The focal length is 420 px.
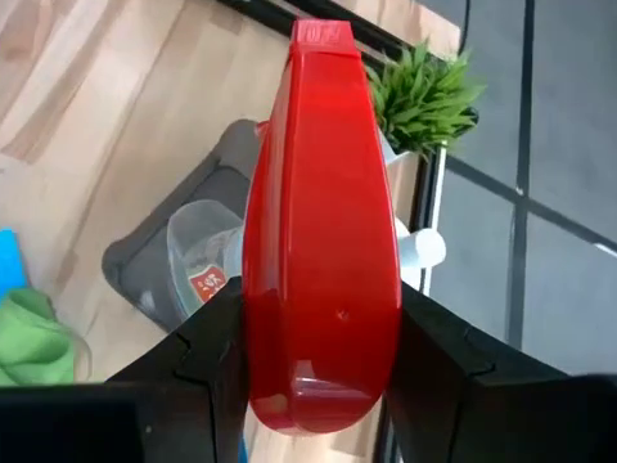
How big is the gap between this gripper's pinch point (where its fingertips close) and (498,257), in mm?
1806

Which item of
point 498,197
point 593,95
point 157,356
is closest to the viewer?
point 157,356

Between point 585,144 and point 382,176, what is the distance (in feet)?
8.48

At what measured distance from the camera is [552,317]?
1790 millimetres

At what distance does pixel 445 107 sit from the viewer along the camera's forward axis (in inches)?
16.31

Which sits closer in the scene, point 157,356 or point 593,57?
point 157,356

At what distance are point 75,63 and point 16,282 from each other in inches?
8.99

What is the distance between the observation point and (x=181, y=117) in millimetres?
440

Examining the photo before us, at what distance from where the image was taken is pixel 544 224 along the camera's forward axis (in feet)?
6.31

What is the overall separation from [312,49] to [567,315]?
2.09 m

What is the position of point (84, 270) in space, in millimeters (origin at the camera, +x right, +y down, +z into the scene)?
(-204, 36, 363)

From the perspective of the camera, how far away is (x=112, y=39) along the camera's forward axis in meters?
0.43

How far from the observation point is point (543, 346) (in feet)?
5.66

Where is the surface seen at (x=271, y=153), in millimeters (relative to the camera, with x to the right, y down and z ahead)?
(-8, -17, 92)

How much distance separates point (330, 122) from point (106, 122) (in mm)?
390

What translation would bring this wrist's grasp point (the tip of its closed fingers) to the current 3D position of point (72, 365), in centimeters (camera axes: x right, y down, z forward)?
(-19.0, 8.9, 20.8)

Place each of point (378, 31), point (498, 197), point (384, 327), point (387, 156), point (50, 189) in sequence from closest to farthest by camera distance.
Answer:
1. point (384, 327)
2. point (50, 189)
3. point (387, 156)
4. point (378, 31)
5. point (498, 197)

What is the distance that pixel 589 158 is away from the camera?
86.78 inches

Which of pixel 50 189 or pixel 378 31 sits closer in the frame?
pixel 50 189

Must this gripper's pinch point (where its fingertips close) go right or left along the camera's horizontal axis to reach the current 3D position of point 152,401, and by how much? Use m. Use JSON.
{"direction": "left", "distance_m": 0.017}

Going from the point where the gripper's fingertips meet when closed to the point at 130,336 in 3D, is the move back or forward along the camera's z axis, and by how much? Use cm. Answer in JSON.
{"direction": "forward", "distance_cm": 25.5}

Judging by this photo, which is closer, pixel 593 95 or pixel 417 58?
pixel 417 58

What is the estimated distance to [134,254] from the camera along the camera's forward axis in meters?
0.38

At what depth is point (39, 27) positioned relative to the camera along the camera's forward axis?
0.40m

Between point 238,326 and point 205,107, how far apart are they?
41.9cm

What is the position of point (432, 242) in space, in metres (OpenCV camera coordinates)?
(0.088, 0.008, 0.307)

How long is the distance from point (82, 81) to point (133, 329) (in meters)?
0.25
